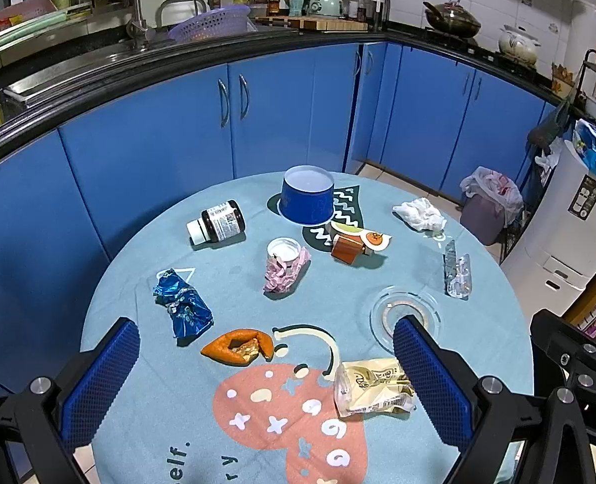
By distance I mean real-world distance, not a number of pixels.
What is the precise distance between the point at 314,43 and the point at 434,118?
85.9 centimetres

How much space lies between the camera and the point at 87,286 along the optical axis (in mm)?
493

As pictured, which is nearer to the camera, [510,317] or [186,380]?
[186,380]

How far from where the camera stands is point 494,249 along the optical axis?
1331 mm

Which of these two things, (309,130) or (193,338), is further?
(309,130)

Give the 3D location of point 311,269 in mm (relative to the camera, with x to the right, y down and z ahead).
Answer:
(17, 34, 374)

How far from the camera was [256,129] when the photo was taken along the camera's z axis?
0.75m

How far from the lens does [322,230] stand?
16.88 inches

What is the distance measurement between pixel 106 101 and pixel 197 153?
9.90 inches

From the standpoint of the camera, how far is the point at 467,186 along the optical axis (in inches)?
51.82

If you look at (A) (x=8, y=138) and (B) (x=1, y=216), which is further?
(B) (x=1, y=216)

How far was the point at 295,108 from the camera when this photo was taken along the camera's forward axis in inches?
33.77

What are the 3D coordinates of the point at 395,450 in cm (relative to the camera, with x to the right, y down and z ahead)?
(9.4, 18.7, 22.1)

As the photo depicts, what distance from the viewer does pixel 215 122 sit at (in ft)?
2.02

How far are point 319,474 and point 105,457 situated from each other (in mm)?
191

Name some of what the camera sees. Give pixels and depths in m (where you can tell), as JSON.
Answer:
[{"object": "upturned blue bowl", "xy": [308, 194], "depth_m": 0.404}, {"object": "teal cloth", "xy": [176, 414], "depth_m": 0.231}, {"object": "clear blister pack", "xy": [456, 269]}, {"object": "crushed pink cup", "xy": [286, 263], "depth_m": 0.352}, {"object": "blue foil wrapper", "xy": [182, 305], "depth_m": 0.302}, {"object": "orange peel", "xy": [238, 345], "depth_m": 0.284}]

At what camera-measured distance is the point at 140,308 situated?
0.31m

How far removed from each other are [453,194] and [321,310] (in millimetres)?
1500
